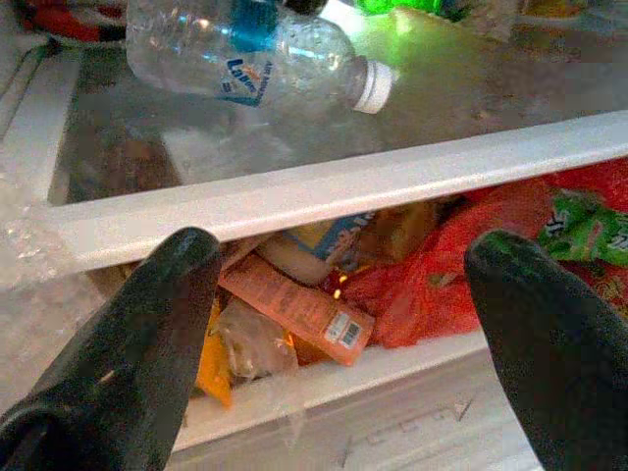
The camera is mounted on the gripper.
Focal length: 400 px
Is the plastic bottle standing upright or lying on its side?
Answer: The bottle is lying on its side.
Can you tell how far the orange packet at (293, 309) is from the camera (millimeters)? Number only.
Answer: 349
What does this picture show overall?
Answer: It shows the inside of what looks like a fridge, with a bottle lying on a shelf, a drawer of assorted packets and bags below, and two dark gripper fingers in front.
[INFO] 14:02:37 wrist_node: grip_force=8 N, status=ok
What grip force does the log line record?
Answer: 8 N
What is the distance between the red bag at (422, 295) and the orange packet at (293, 309), measured point to point (millimeters)? Number only.
Answer: 118
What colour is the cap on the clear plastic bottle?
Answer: White
The surface at (457, 147) nearer to the lens than the red bag at (422, 295)? Answer yes or no.
Answer: yes
